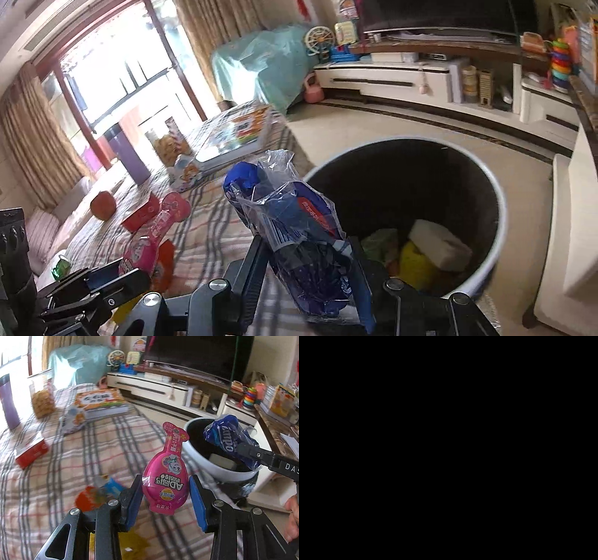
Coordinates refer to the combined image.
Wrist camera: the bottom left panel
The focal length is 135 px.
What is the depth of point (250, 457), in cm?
15.1
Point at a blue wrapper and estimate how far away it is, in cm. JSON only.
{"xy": [229, 438], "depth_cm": 17.7}
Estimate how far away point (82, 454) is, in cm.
21.8
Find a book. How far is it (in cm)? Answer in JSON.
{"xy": [102, 405], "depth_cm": 33.3}
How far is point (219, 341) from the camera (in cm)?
99.0
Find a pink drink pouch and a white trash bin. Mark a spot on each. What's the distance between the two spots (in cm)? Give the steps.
Pink drink pouch: pixel (165, 473), depth ≈ 11.5 cm
White trash bin: pixel (216, 468), depth ≈ 21.3 cm
Gap in the image plane ≈ 8.6 cm
Depth gap = 21.3 - 11.5 = 9.8 cm
Distance = sqrt(gap in the image plane^2 + depth gap^2) = sqrt(8.6^2 + 9.8^2) = 13.0 cm
